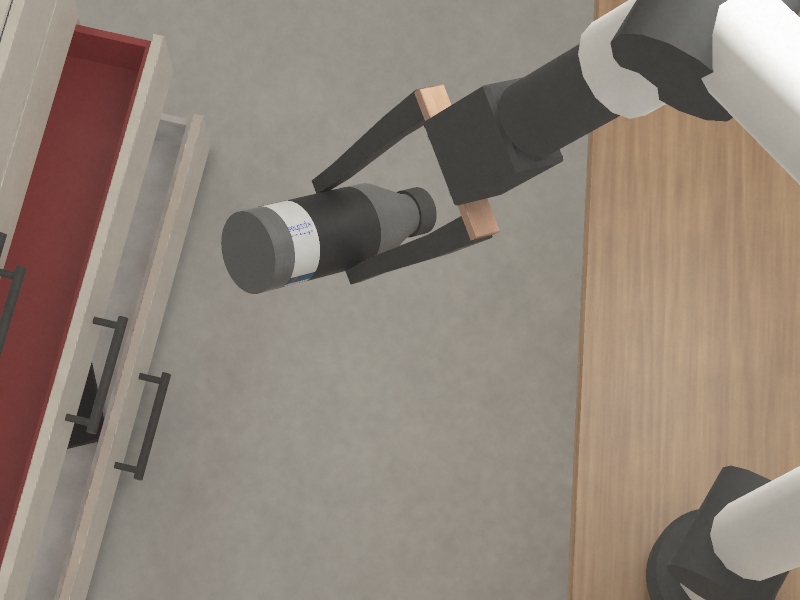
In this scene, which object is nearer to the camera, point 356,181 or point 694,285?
point 694,285

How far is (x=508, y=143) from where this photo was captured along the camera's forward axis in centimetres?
119.1

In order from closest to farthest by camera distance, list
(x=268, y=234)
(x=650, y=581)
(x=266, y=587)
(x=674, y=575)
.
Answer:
(x=268, y=234)
(x=674, y=575)
(x=650, y=581)
(x=266, y=587)

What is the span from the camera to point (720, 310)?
5.539 feet

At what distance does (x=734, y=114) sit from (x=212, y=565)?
1.595 meters

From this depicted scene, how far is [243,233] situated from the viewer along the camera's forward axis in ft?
4.240

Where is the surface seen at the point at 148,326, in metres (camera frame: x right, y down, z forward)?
(-0.290, 0.031, 2.530)

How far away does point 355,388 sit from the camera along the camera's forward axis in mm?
2606

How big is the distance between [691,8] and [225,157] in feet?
5.460

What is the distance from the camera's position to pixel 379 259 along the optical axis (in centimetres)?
130.8

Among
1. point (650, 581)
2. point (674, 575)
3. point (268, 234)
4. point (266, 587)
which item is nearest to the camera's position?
point (268, 234)

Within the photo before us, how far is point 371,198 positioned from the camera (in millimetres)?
1334

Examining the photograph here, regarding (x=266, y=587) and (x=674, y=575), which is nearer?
(x=674, y=575)

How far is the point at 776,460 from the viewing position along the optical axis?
165.7 centimetres

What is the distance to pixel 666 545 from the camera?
160.5cm

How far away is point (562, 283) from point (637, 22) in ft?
5.179

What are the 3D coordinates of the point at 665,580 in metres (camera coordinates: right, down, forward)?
(0.193, 0.204, 1.598)

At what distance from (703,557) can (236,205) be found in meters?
1.315

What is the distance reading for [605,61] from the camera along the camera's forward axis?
1115 millimetres

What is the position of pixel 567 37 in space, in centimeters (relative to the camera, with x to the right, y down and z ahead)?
(20.8, -32.6, 272.6)

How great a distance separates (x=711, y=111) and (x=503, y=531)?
1510 mm

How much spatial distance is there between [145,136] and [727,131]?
0.843 m

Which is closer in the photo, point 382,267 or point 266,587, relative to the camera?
point 382,267
